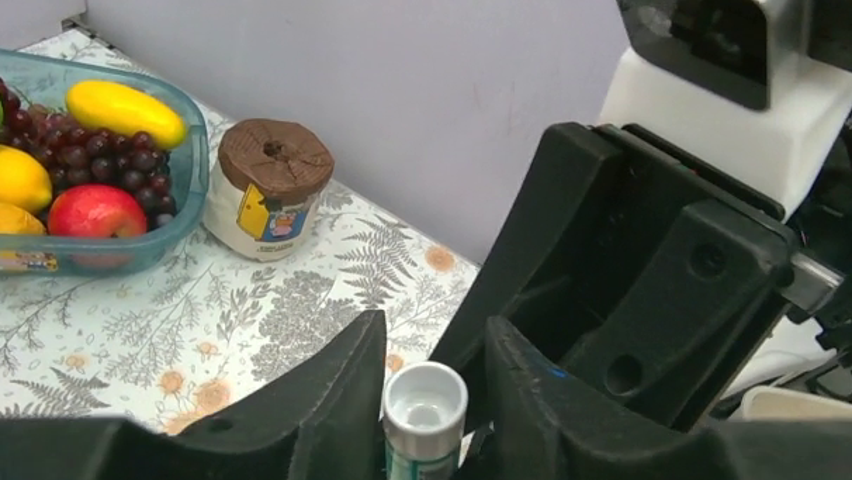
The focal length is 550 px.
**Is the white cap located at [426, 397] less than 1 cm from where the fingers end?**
No.

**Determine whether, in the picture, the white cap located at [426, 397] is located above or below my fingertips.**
Below.

